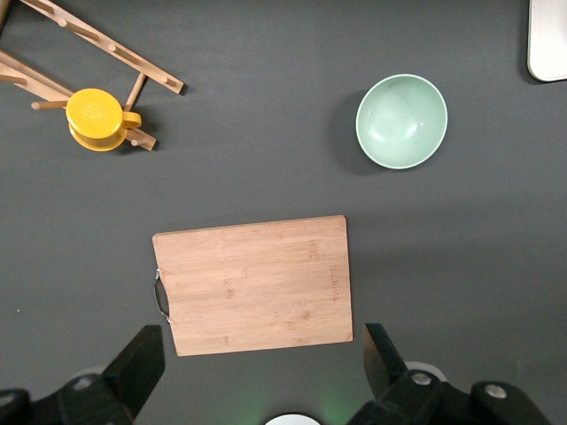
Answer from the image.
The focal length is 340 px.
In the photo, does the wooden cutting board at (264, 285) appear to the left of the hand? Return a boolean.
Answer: True
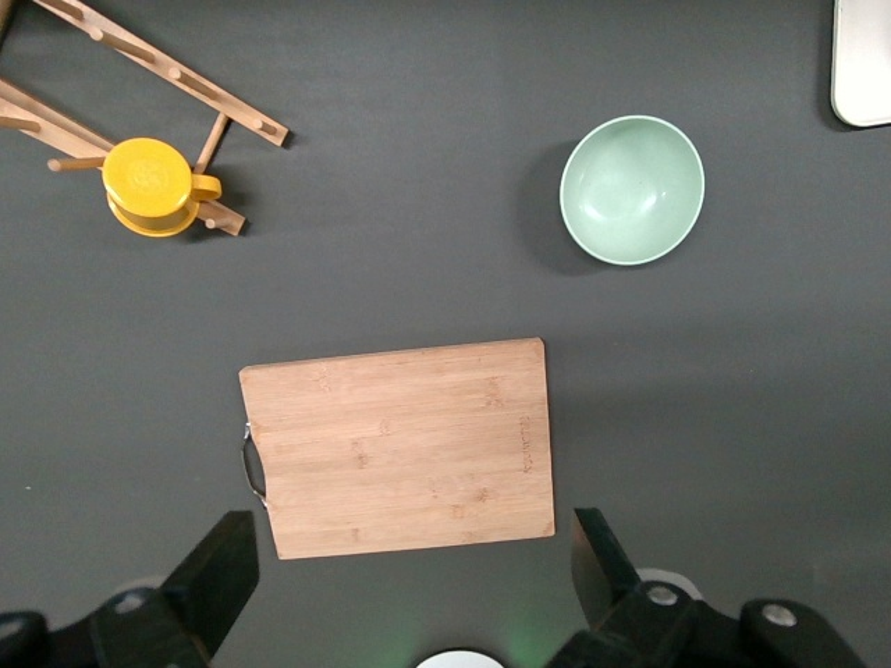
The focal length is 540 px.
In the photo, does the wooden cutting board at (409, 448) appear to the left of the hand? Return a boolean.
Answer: True
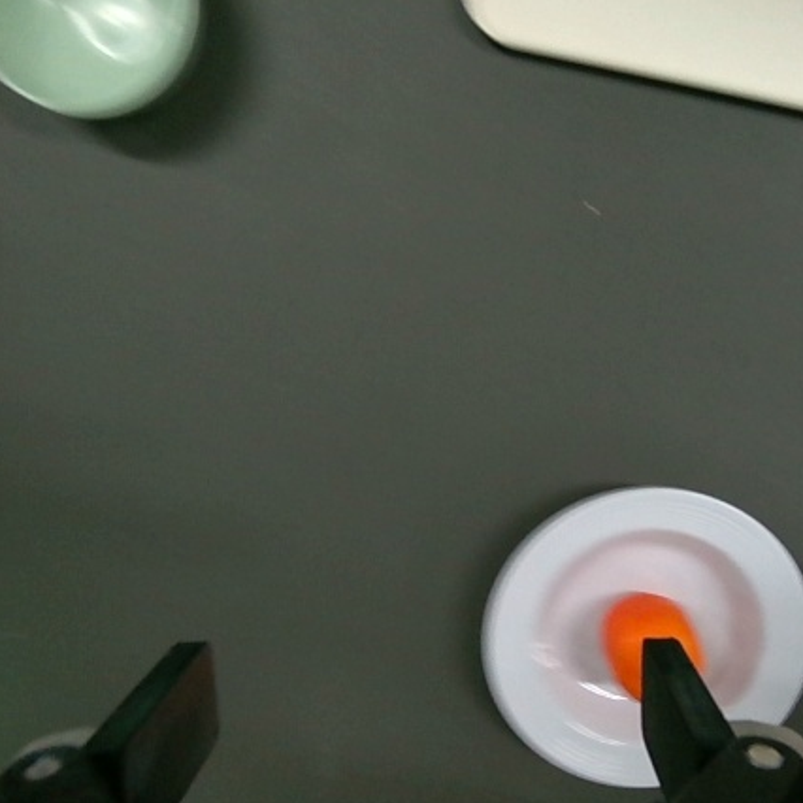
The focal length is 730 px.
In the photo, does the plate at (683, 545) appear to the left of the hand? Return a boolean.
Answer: False
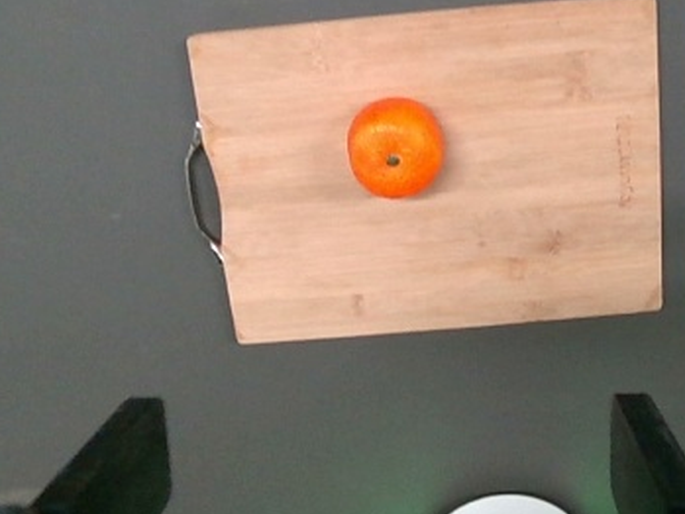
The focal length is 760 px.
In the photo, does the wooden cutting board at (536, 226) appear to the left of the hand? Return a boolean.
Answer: False
